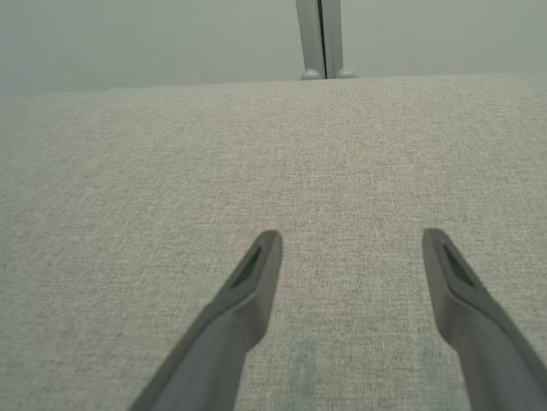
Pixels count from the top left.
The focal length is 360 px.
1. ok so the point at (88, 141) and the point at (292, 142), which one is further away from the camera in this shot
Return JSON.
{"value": "point at (88, 141)"}
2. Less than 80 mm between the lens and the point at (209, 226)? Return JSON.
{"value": false}
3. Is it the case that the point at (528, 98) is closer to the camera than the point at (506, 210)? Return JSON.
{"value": false}
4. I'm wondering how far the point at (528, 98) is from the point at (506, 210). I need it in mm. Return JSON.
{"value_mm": 149}
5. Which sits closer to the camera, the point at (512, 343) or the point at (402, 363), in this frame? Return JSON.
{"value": "point at (512, 343)"}
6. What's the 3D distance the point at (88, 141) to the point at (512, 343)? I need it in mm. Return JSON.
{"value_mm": 303}
